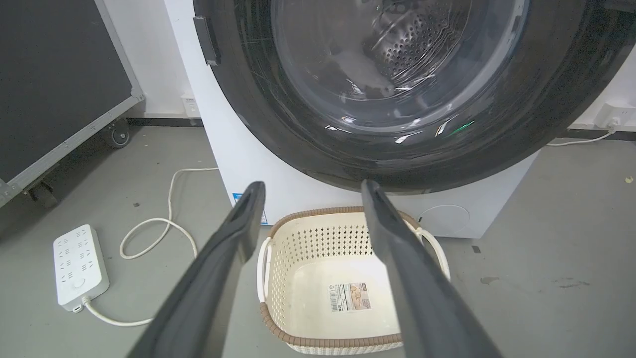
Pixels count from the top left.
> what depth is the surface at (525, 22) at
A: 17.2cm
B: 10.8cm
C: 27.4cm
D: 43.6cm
C: 27.4cm
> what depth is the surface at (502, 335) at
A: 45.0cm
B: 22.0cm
A: 45.0cm
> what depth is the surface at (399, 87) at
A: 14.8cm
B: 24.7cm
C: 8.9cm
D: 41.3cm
D: 41.3cm
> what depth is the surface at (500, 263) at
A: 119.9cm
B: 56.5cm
B: 56.5cm
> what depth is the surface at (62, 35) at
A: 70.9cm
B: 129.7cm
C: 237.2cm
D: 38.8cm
A: 70.9cm
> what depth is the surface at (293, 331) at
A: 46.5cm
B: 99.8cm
A: 46.5cm
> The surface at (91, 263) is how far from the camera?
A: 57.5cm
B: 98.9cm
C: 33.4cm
A: 57.5cm
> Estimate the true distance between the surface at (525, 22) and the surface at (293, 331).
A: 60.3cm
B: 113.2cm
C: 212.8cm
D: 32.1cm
A: 60.3cm
